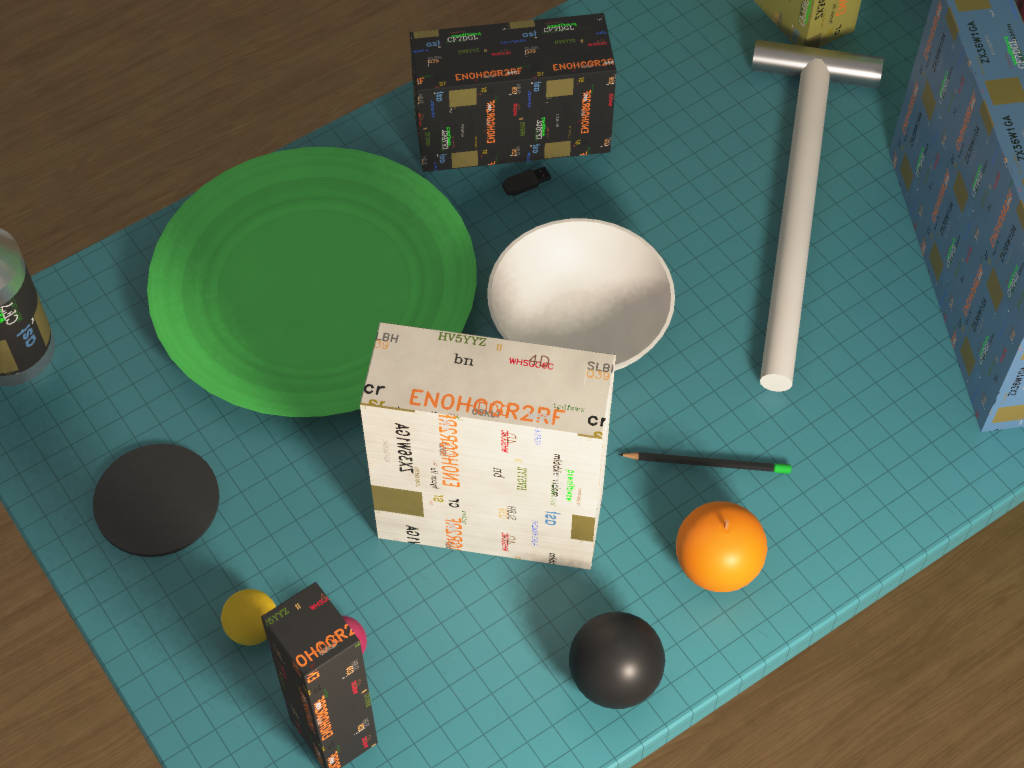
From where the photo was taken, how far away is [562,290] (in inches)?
56.76

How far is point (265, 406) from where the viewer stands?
1367 millimetres

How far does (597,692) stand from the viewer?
122.1 cm

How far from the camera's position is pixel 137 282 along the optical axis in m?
1.450

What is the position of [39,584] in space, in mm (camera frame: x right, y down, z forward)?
(-618, 262, 2352)

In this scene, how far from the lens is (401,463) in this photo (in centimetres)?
122.5

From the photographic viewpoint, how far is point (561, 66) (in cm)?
143.4

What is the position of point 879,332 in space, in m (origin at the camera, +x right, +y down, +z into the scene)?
(0.292, -0.041, 1.427)

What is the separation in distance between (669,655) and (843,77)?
55.4cm

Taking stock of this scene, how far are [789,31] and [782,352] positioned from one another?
34.6cm

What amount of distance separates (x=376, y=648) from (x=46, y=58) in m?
1.806

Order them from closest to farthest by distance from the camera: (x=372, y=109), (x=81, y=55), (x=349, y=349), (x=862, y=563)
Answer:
(x=862, y=563), (x=349, y=349), (x=372, y=109), (x=81, y=55)

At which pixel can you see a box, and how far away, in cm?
(513, 91), 143.6 cm

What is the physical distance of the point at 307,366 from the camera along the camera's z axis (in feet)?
4.606

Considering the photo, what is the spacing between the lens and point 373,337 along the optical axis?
1.418 meters

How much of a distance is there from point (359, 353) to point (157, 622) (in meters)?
0.265

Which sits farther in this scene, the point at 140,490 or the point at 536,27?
the point at 536,27

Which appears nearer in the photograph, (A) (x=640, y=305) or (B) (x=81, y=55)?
(A) (x=640, y=305)
